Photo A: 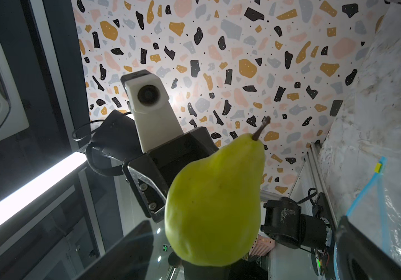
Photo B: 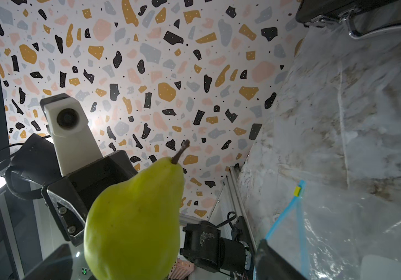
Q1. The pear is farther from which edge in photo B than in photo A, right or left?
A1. Right.

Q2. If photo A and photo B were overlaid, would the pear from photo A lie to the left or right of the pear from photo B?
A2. Right.

